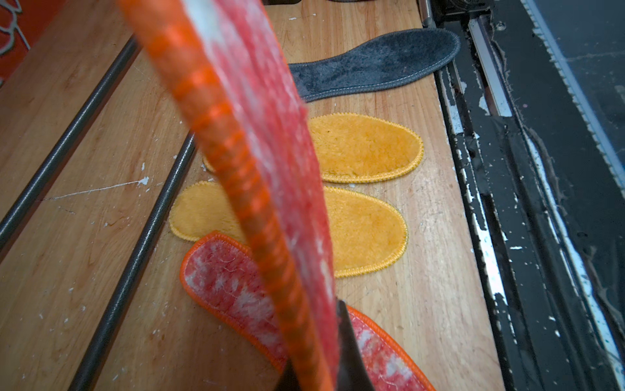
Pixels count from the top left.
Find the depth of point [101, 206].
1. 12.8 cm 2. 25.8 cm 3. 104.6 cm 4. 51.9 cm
2
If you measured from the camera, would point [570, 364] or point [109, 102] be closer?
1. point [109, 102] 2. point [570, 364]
2
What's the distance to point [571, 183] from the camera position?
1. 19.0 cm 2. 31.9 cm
1
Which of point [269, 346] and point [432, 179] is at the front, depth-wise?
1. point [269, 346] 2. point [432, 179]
1
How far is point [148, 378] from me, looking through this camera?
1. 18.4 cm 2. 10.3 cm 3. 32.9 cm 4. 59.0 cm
1
